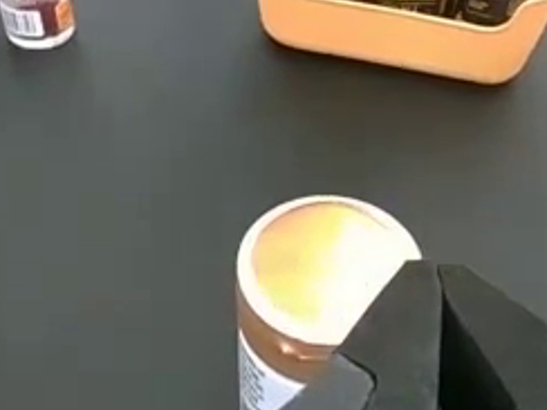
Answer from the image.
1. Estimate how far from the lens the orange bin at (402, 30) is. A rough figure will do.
approximately 441 mm
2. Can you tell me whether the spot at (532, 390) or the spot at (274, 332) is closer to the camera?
the spot at (532, 390)
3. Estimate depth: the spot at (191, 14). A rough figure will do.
approximately 506 mm
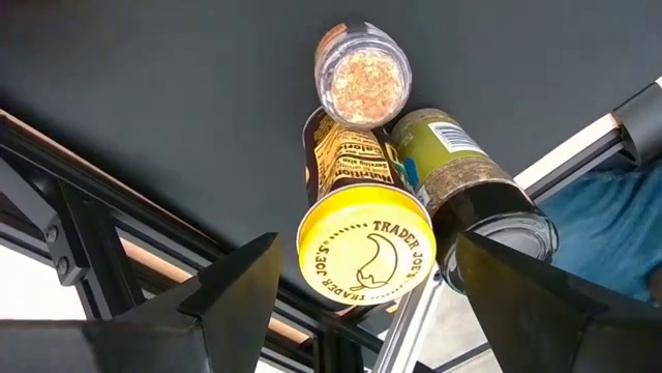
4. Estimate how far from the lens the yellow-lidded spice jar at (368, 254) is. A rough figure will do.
approximately 112 mm
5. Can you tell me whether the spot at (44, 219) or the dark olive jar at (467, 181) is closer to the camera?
the dark olive jar at (467, 181)
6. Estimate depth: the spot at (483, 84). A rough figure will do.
approximately 193 mm
